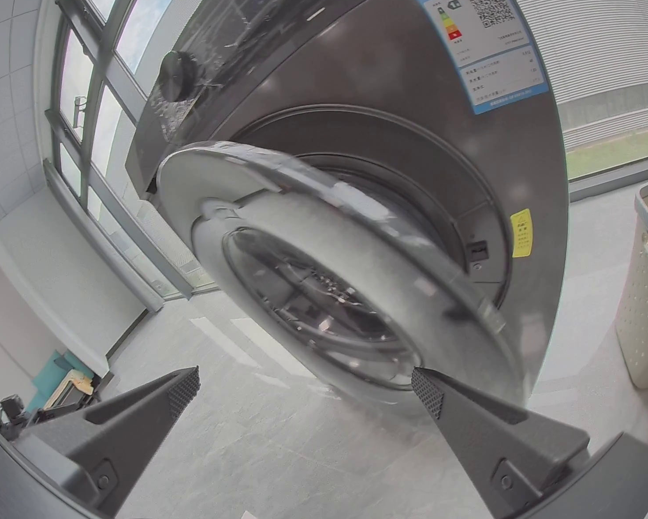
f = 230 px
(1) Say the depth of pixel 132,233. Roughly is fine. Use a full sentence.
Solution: Along the camera's viewing axis, pixel 132,233 is 189 cm out.
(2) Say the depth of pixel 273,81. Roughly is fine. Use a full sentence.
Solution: Along the camera's viewing axis, pixel 273,81 is 17 cm out.
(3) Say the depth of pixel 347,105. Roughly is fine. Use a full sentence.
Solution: Along the camera's viewing axis, pixel 347,105 is 17 cm out.
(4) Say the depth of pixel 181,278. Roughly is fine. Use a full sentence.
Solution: Along the camera's viewing axis, pixel 181,278 is 232 cm out.
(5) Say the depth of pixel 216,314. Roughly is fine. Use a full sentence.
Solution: Along the camera's viewing axis, pixel 216,314 is 165 cm out.
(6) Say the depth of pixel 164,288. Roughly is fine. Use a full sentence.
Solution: Along the camera's viewing axis, pixel 164,288 is 271 cm out.
